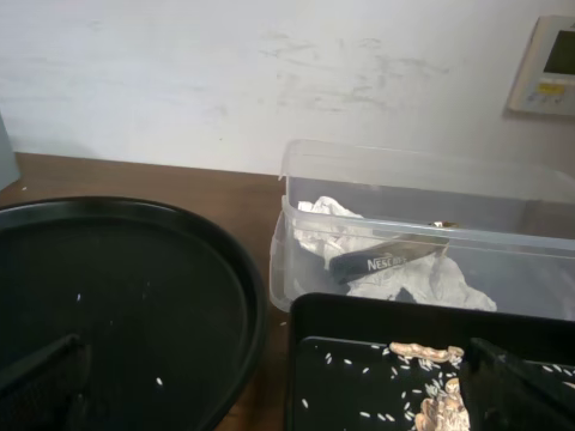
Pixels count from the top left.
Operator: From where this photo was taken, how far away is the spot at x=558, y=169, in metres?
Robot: 0.617 metres
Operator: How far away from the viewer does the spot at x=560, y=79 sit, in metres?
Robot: 0.544 metres
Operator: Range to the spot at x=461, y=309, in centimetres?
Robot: 31.9 centimetres
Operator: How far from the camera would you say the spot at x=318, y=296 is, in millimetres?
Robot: 311 millimetres
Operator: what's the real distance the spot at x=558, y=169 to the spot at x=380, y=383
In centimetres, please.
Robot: 51.9 centimetres
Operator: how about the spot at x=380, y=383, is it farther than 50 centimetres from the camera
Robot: no
